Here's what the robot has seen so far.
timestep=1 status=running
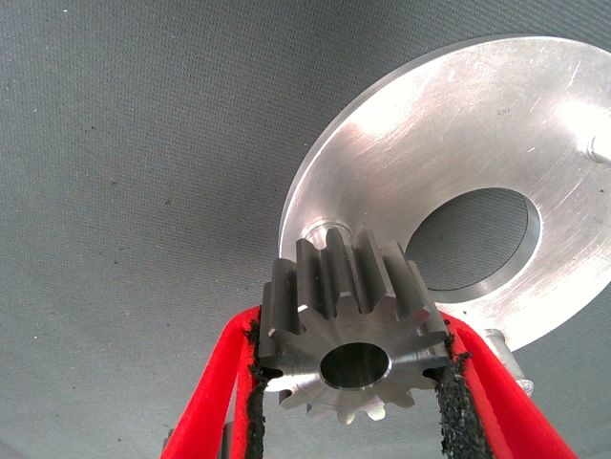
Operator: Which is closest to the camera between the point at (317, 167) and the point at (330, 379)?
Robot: the point at (330, 379)
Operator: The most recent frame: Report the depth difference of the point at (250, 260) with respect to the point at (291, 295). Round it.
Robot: approx. 2 inches
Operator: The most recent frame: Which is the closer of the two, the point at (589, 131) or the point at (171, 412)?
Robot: the point at (589, 131)
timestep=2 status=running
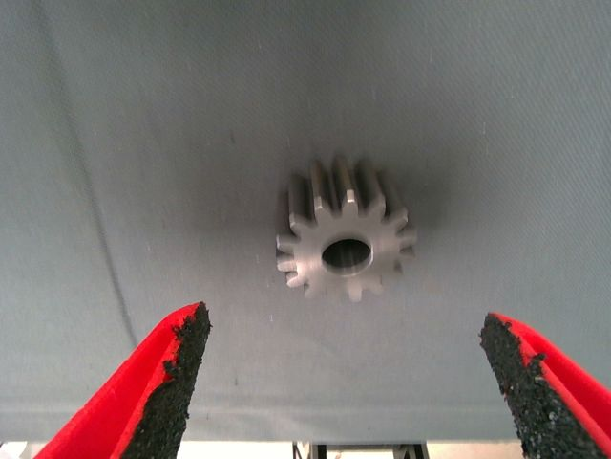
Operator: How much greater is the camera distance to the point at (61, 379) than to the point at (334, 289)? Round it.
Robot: approx. 3 inches
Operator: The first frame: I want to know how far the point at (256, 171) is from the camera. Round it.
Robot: approx. 4 inches
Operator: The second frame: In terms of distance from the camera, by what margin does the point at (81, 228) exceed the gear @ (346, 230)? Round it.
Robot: approx. 1 inch
